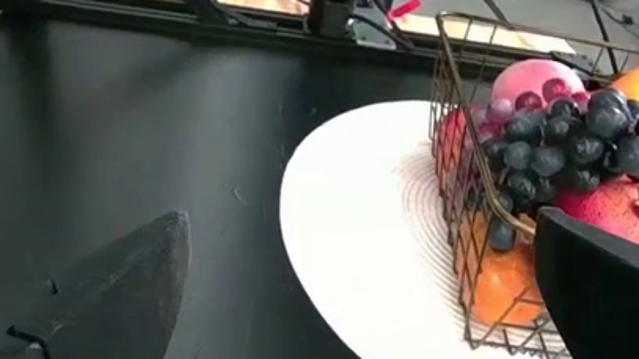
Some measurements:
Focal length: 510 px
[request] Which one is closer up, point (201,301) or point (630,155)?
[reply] Point (630,155).
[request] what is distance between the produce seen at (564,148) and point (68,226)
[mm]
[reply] 319 mm.
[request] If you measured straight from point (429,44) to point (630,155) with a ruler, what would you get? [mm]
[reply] 427 mm.
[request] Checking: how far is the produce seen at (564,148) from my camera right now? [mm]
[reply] 280 mm.
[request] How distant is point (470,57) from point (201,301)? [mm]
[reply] 479 mm.
